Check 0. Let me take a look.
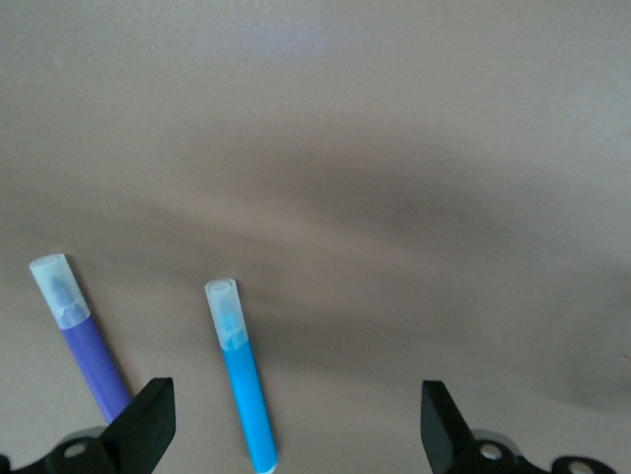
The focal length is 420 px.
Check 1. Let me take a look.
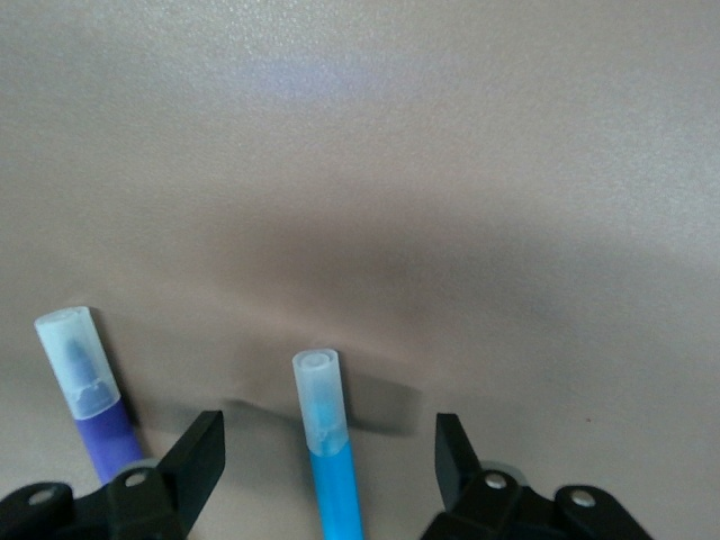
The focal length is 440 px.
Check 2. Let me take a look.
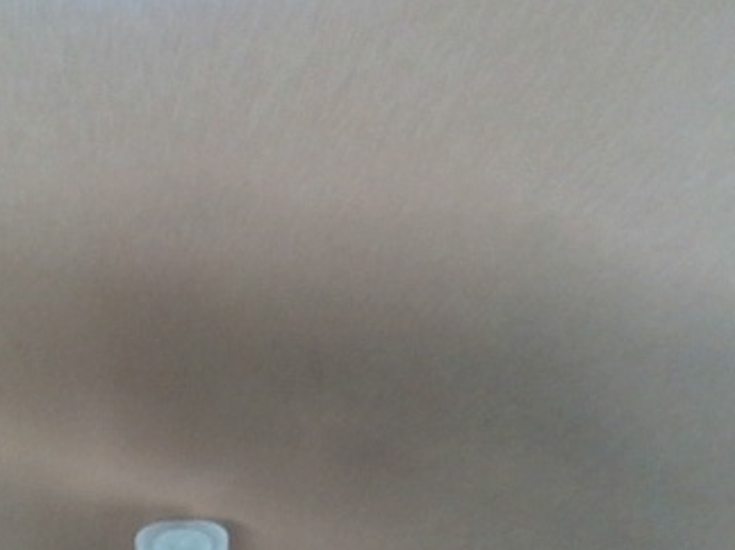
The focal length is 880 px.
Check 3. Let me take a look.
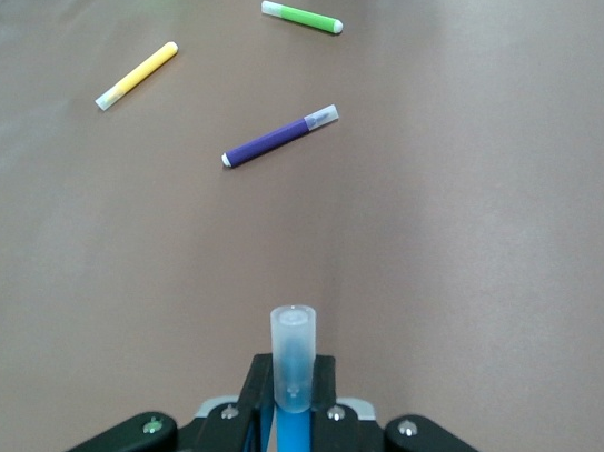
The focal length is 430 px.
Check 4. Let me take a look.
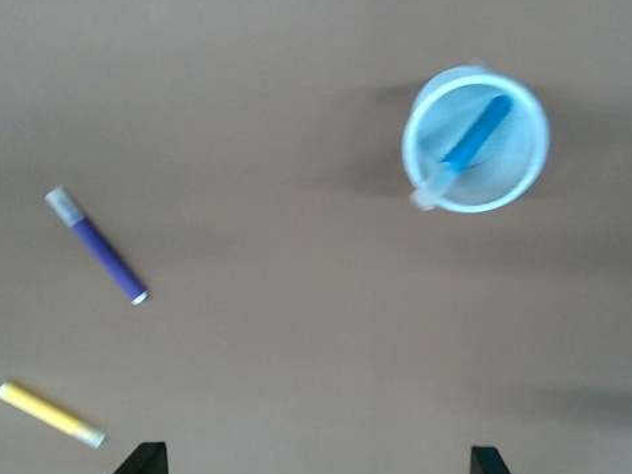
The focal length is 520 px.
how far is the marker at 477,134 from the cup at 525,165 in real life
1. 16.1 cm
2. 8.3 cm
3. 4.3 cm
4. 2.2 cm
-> 3
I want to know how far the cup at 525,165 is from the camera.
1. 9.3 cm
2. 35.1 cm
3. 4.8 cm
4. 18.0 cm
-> 2
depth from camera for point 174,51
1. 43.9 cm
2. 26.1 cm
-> 1
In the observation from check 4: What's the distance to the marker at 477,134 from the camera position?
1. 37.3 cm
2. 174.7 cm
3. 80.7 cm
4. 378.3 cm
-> 1
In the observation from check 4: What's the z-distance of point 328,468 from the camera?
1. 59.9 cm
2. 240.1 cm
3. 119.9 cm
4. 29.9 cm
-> 1
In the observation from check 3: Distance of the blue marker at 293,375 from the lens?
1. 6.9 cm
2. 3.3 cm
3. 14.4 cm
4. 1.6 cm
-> 3
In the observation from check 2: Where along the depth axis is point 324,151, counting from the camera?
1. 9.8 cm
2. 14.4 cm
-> 2
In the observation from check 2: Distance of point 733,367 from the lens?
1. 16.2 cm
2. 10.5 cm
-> 1
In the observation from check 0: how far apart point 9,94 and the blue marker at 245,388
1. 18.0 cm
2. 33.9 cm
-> 1
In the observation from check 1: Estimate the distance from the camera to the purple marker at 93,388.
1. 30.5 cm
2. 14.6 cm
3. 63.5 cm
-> 2
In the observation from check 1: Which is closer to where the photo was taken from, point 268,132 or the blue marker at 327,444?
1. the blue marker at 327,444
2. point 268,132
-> 2
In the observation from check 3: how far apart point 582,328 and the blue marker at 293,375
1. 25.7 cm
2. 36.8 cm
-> 1
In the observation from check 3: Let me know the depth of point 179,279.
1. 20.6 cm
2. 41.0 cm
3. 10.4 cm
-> 2
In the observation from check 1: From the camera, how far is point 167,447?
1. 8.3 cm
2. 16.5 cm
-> 2
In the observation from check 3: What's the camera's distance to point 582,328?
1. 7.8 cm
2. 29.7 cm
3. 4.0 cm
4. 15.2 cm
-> 2
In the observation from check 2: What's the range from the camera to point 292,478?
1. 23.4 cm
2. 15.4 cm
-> 2
